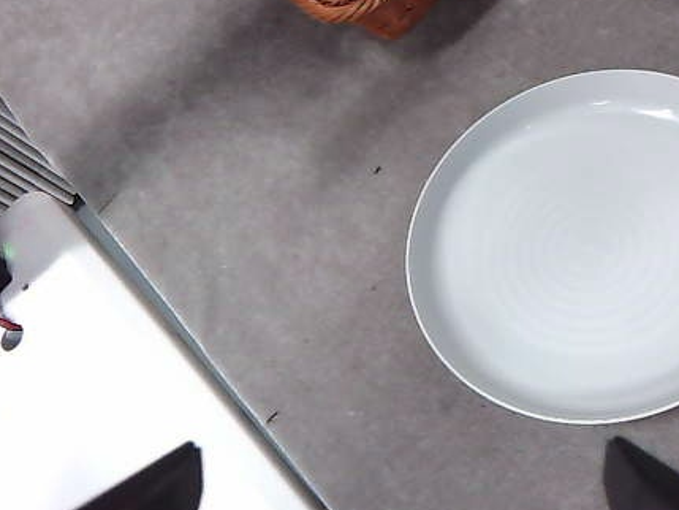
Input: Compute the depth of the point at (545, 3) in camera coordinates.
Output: roughly 426 millimetres
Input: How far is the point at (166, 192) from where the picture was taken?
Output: roughly 509 millimetres
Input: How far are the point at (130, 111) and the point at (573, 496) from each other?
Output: roughly 422 millimetres
